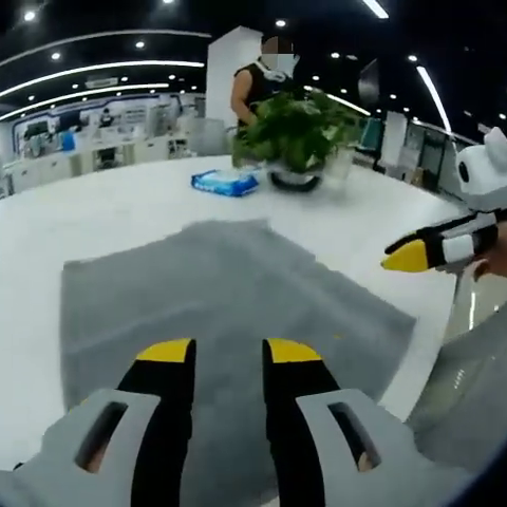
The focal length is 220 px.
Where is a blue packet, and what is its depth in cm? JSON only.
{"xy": [230, 184], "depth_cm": 55.8}
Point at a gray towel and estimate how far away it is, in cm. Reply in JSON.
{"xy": [228, 285], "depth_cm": 26.2}
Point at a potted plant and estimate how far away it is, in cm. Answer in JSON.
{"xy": [301, 131], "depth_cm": 50.2}
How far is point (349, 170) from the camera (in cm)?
59.3
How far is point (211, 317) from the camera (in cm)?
21.6
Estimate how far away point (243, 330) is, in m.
0.20
